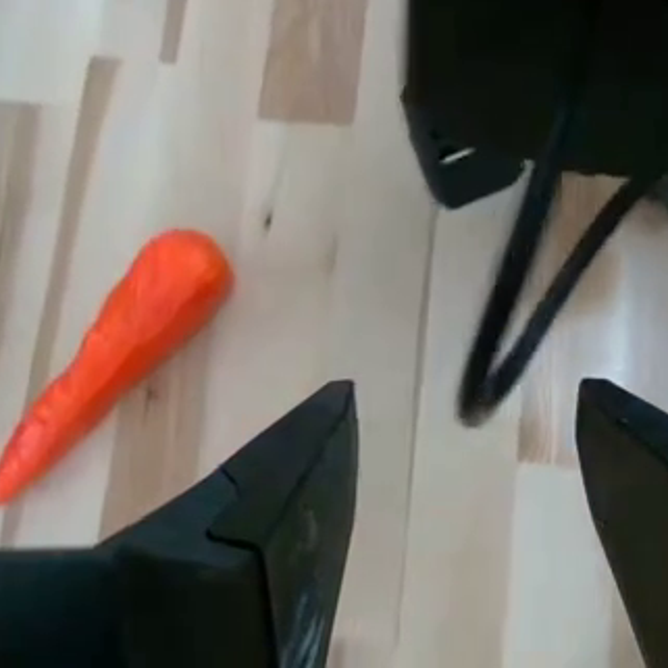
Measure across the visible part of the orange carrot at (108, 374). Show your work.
Real span ≈ 13.0 cm
Opposite edges: (28, 484), (209, 239)
Span in pixels = √((209 - 28)² + (484 - 239)²) = 305 px
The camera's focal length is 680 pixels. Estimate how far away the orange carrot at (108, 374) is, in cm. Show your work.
Distance = focal length × real span / span in pixels = 680 × 13.0 / 305 = 29.0 cm
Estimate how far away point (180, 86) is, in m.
0.327
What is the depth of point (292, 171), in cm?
31.7
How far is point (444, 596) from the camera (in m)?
0.280
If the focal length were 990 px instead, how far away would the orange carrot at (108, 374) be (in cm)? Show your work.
Distance = focal length × real span / span in pixels = 990 × 13.0 / 305 = 42.2 cm
